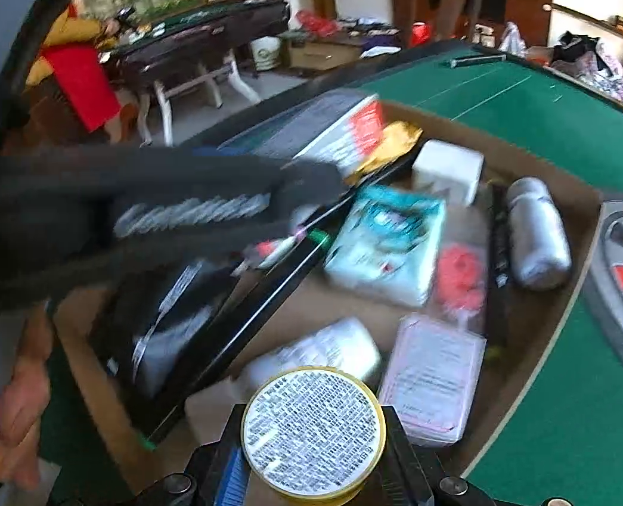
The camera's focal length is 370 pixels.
Would you say the spot at pixel (436, 154) lies more than 46 centimeters from where the camera is? (Y/N)
N.

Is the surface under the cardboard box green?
Yes, the surface under the box is green.

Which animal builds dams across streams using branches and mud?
Beavers build dams across streams using branches and mud.

How much further from the lens than the spot at (433, 376) is the spot at pixel (56, 58)?
97.5 centimeters.

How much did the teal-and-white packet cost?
The photo doesn't show what the packet cost, so I can't tell.

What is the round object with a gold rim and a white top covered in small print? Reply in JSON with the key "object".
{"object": "tin"}

What distance is the teal-and-white pack at (389, 245) from the camera at?
18.6 centimeters.

